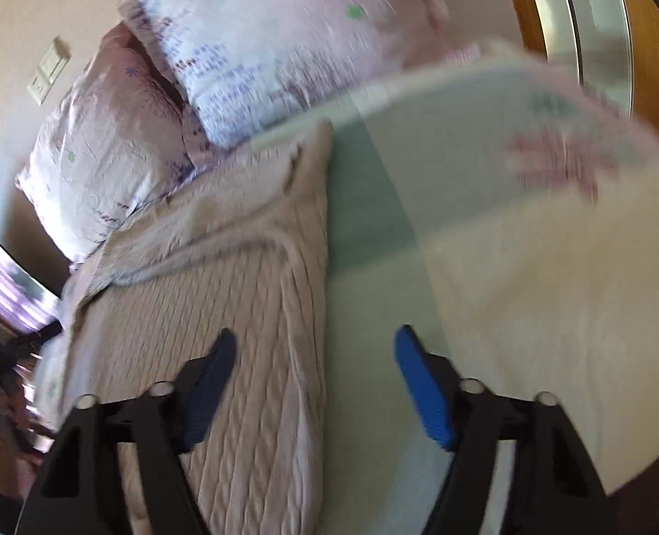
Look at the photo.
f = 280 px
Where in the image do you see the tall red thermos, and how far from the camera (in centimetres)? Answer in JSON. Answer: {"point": null, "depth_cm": null}
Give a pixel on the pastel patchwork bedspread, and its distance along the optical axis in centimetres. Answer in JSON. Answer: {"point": [501, 281], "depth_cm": 13.2}
